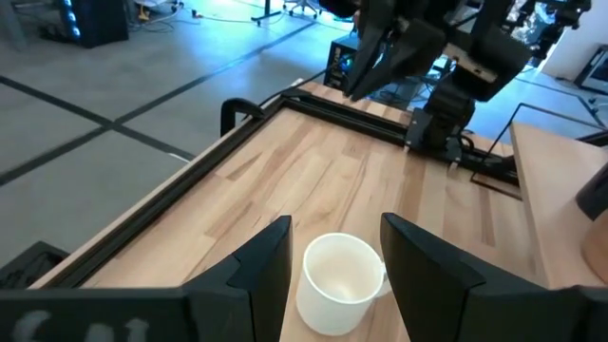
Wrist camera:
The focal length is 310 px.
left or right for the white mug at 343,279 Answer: right
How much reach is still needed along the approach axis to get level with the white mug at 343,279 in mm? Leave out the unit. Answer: 227
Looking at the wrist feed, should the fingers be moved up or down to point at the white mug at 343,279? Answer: down
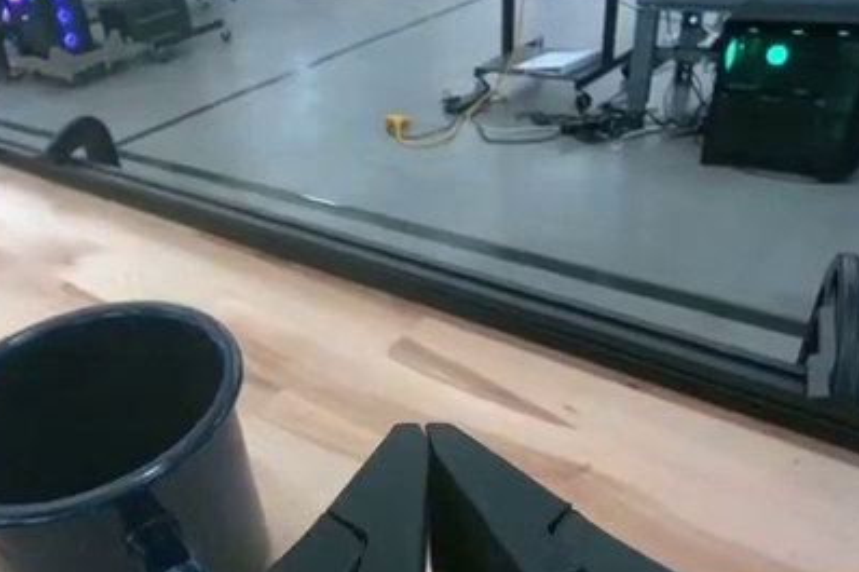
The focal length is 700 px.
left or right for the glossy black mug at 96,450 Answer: left
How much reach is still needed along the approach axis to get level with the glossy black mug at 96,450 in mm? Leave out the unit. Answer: 141
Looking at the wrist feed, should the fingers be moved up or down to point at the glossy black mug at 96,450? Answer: down
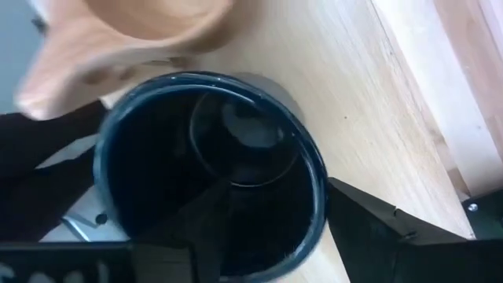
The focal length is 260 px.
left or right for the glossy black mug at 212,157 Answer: left
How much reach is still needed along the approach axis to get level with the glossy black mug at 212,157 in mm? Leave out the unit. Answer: 65
